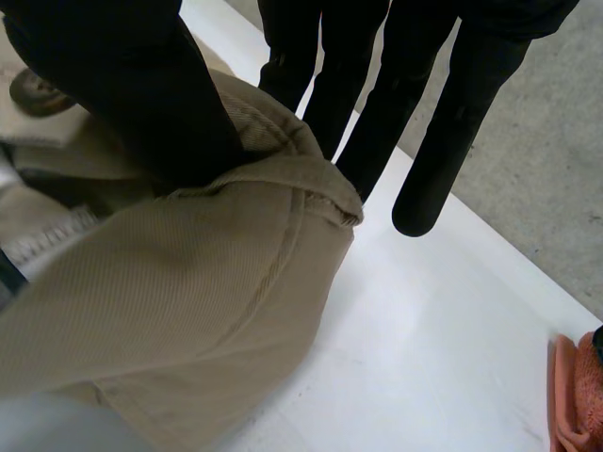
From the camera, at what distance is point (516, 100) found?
556 mm

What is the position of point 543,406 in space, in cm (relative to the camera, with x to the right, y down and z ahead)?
(20.7, 15.5, 31.0)

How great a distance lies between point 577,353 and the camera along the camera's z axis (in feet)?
1.19

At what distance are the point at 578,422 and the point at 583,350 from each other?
0.10 meters

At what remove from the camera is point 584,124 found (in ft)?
1.71

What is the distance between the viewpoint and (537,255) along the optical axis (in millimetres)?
597

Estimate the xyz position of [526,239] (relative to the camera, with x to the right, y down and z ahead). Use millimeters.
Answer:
(371, 27, 599)

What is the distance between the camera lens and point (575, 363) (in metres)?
0.35

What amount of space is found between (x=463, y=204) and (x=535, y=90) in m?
0.20

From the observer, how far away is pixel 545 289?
527 mm

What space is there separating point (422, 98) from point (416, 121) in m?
0.04

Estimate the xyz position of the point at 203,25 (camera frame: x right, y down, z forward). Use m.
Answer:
(-0.167, -0.347, 0.649)

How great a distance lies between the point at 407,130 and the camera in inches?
25.62

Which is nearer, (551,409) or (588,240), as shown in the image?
(551,409)

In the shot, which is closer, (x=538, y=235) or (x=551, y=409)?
(x=551, y=409)

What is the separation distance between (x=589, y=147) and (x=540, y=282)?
205 mm

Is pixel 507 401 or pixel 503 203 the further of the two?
pixel 503 203

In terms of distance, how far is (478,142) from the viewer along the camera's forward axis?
1.967 ft

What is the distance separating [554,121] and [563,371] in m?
0.37

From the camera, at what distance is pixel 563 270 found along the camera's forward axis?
1.911ft

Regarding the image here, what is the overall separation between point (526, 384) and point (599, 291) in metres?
0.36
